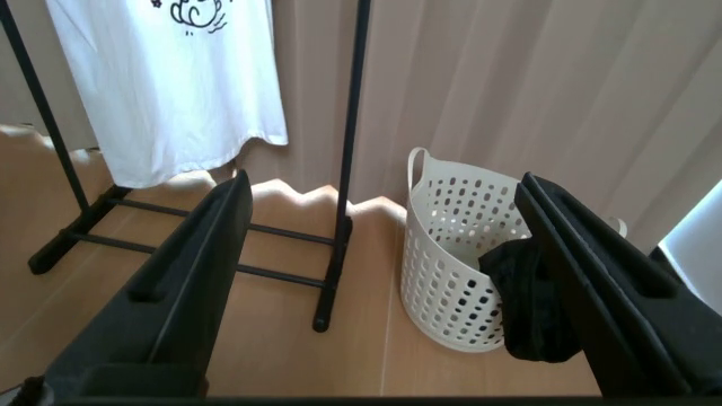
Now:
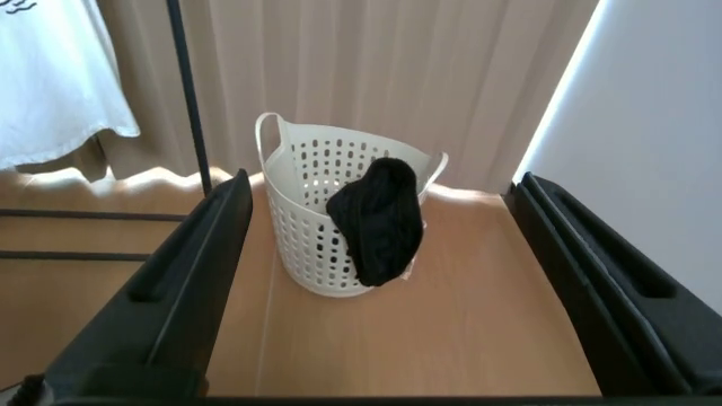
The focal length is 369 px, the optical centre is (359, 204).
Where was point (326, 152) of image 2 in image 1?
[461, 192]
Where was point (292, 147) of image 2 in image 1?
[430, 182]
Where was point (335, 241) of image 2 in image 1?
[483, 300]
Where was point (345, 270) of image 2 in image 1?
[481, 328]
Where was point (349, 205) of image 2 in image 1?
[516, 269]
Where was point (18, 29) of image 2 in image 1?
[213, 47]
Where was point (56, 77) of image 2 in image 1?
[226, 93]
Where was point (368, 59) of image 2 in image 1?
[523, 99]
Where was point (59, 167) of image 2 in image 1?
hidden
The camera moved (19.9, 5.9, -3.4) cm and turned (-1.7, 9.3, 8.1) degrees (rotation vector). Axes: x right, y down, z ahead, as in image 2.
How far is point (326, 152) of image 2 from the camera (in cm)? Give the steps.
In image 1: (461, 192)
Lens distortion: small
Corrected for the turn = (461, 192) rotated by (1.7, -9.3, -8.1) degrees = (396, 172)
Shift in x = 396 − 326 = 70 px
Pixels from centre = 396 − 359 = 37 px
Depth = (focal length × move right − pixels from centre × move ahead) / shift = (369 × 19.9 − 37 × (-3.4)) / 70 = (7343.1 − (-125.8)) / 70 = 7468.9 / 70 = 106.7 cm
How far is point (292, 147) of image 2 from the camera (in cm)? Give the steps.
In image 1: (430, 182)
Lens distortion: small
Corrected for the turn = (430, 182) rotated by (1.7, -9.3, -8.1) degrees = (365, 166)
Shift in x = 365 − 292 = 73 px
Pixels from centre = 365 − 359 = 6 px
Depth = (focal length × move right − pixels from centre × move ahead) / shift = (369 × 19.9 − 6 × (-3.4)) / 73 = (7343.1 − (-20.4)) / 73 = 7363.5 / 73 = 100.9 cm
